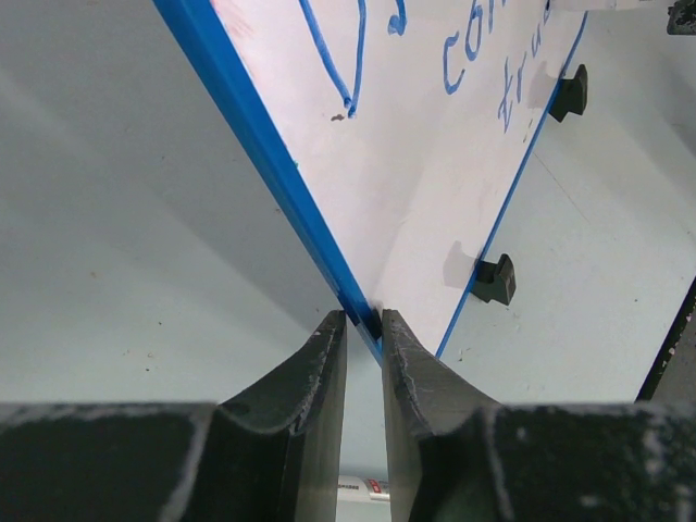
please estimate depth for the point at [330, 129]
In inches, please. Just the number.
4.0
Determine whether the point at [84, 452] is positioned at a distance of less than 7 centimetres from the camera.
yes
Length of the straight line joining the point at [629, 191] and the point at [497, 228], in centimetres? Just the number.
14.0
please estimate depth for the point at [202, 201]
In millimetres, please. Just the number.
225
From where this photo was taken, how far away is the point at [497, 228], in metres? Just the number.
0.264
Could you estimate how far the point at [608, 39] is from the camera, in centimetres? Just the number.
36.3
